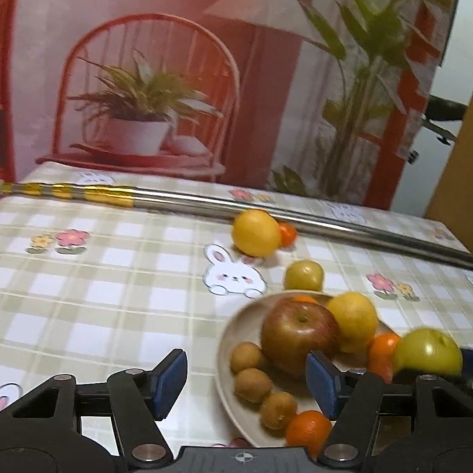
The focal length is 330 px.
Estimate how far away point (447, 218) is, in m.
0.700
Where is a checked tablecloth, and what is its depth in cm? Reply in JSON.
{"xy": [99, 290], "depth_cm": 31.0}
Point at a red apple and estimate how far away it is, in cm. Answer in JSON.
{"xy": [299, 335], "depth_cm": 23.8}
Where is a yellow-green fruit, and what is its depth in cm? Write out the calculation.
Position in the image: (304, 275)
Edges: (284, 273), (324, 276)
Size in pixels = sqrt((324 - 284)**2 + (276 - 273)**2) = 40 px
Real size ~ 4.3 cm
Distance = focal length * real size / size in pixels = 330 * 4.3 / 40 = 35.5 cm
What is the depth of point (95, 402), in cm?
8.8
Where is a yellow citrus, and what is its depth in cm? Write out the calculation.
Position in the image: (256, 233)
Edges: (231, 233), (280, 233)
Size in pixels = 280 - 231 = 49 px
Real size ~ 6.0 cm
Distance = focal length * real size / size in pixels = 330 * 6.0 / 49 = 40.4 cm
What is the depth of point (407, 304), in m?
0.400
